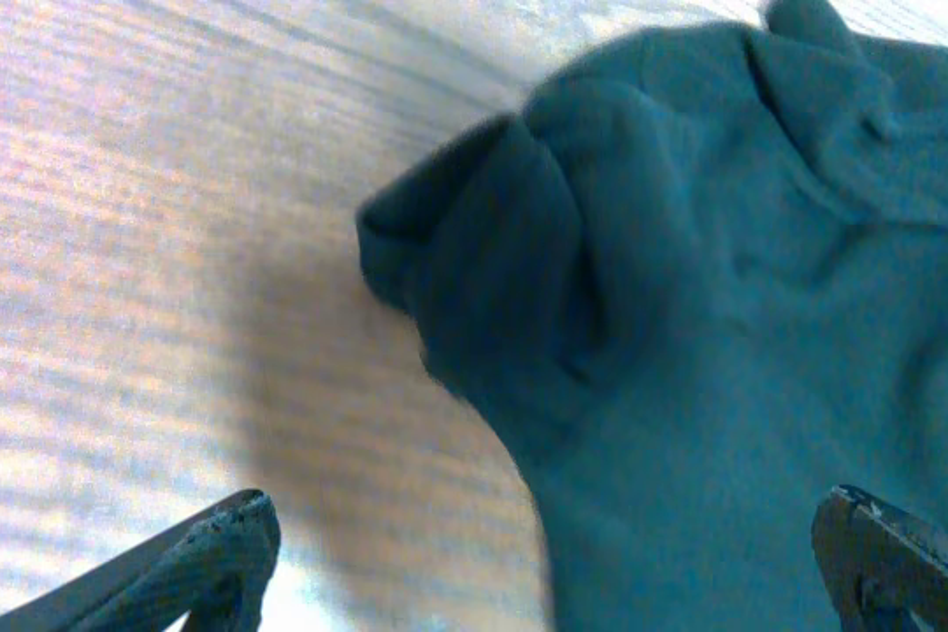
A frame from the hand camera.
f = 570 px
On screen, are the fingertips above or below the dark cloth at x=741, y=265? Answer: Below.
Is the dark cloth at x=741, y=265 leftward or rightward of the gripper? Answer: Right.
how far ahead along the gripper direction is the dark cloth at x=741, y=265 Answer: Roughly 5.7 in.
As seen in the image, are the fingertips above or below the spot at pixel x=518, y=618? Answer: Above.
